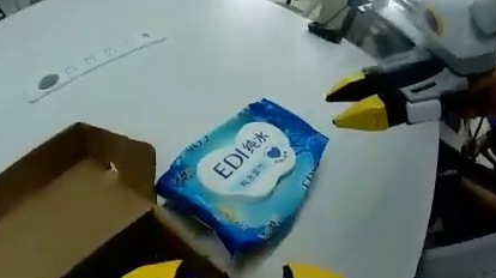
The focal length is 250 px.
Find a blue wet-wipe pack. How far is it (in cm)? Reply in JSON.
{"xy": [243, 177], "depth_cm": 23.5}
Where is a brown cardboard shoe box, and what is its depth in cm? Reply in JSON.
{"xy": [41, 242], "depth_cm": 13.8}
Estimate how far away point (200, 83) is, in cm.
37.9
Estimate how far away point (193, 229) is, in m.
0.237
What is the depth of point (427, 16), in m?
0.153
